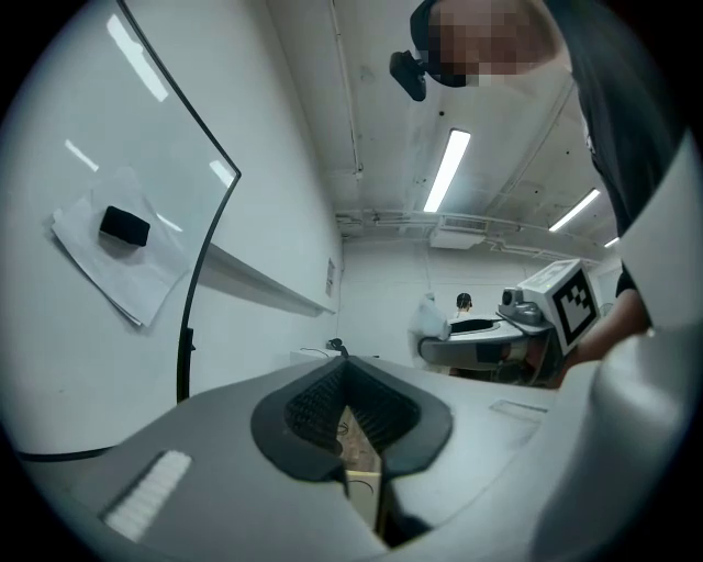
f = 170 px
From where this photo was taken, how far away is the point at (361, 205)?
approx. 2.604 metres
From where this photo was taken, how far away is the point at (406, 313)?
approx. 2.960 metres
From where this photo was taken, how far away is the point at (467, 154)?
approx. 1.667 metres
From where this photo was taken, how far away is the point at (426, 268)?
approx. 3.172 metres
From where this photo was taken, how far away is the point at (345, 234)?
approx. 3.398 metres
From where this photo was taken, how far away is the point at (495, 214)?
approx. 2.496 metres
